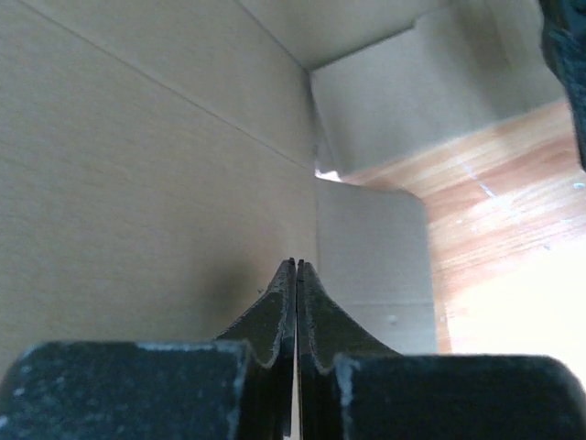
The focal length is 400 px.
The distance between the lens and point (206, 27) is 151 millimetres.
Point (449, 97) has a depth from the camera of 190 millimetres.
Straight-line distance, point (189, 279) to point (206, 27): 95 millimetres.
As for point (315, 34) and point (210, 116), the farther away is point (315, 34).
